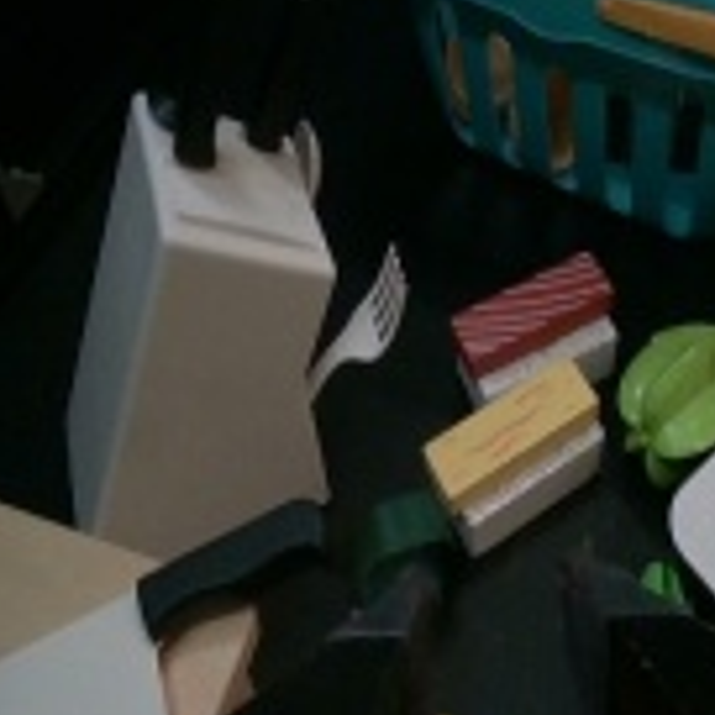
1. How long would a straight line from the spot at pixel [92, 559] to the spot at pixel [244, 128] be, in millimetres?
It comes to 134 mm.
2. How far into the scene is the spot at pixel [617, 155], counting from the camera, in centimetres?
Approximately 44.1 cm.
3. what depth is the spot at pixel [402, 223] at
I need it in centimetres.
I'd say 48.4 cm.
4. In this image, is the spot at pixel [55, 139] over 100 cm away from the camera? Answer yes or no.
No
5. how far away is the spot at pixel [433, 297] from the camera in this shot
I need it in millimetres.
455 mm.
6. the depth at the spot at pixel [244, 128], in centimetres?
Approximately 32.9 cm.
